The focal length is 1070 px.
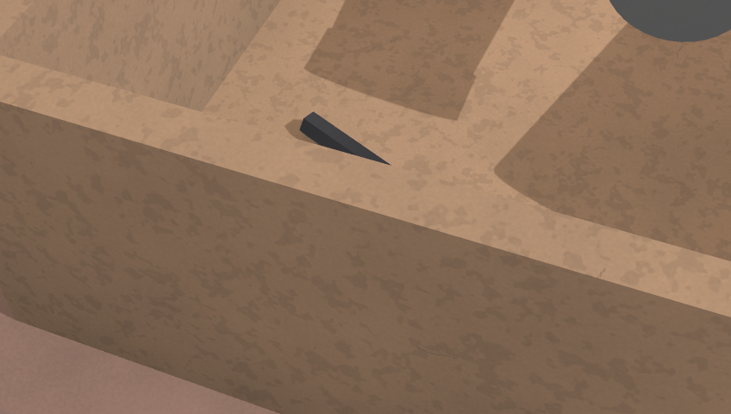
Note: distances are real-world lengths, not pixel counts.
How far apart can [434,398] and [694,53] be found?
14.8 cm

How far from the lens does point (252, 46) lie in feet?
0.983

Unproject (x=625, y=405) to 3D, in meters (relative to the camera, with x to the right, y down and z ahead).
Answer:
(0.043, 0.033, 0.176)

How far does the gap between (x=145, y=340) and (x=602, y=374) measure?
10.0 centimetres

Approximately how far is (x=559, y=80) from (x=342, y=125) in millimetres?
61

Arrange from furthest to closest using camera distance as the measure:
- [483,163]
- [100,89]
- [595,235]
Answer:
[483,163]
[100,89]
[595,235]

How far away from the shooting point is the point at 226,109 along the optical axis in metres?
0.283

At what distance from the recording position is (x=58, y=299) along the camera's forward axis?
227mm

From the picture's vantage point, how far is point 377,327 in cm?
18.8

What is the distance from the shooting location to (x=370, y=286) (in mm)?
179

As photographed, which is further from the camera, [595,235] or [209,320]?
[209,320]

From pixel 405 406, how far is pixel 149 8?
0.107 m

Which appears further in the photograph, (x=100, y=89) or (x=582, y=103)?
(x=582, y=103)

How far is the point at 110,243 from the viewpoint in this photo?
0.662ft

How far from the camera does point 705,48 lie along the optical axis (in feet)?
0.975

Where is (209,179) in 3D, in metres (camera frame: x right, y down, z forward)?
(-0.026, -0.004, 0.175)

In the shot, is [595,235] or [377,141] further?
[377,141]

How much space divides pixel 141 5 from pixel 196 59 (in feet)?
0.115

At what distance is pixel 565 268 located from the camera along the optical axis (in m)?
0.157

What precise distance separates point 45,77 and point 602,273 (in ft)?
0.329

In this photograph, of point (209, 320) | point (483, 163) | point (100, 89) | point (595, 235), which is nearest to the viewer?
point (595, 235)

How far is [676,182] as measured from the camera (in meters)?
0.265

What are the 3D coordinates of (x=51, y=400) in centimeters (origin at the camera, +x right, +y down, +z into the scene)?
(-6.7, 4.2, 22.9)
